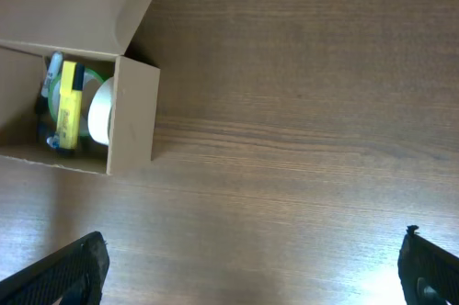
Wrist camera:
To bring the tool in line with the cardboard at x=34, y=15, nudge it left.
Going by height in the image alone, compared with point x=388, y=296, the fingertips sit higher.
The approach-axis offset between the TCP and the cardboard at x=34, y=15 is 314mm.
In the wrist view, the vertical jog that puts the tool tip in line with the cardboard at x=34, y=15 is 59mm up.
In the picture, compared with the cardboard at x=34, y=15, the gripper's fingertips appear lower.
